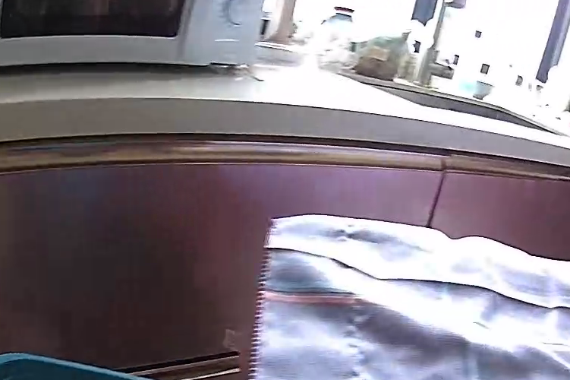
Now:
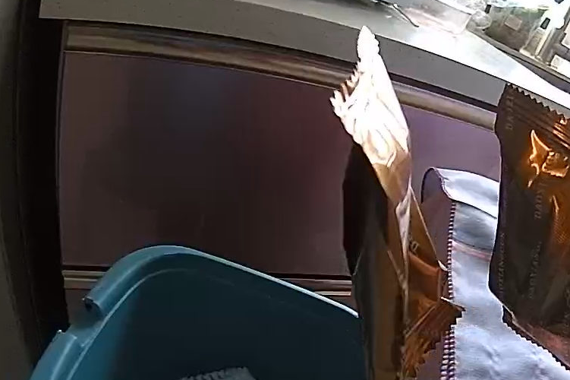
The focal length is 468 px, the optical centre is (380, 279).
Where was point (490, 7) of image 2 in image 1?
[355, 45]
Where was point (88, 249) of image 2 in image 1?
out of view
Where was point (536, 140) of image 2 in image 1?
moved
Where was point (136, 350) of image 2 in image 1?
out of view
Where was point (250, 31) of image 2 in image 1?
[74, 127]
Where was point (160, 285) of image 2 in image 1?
out of view
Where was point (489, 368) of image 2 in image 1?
out of view
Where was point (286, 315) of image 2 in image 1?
out of view
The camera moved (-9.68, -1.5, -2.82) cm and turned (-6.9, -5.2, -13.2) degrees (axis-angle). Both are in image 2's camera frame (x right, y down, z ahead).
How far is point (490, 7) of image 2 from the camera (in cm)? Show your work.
Same point in image 1: (355, 45)
Lens distortion: too large to triangulate
Estimated depth ≈ 100.1 cm
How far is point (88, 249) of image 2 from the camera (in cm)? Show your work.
Same point in image 1: out of view, so can't triangulate
Estimated depth ≈ 52.1 cm
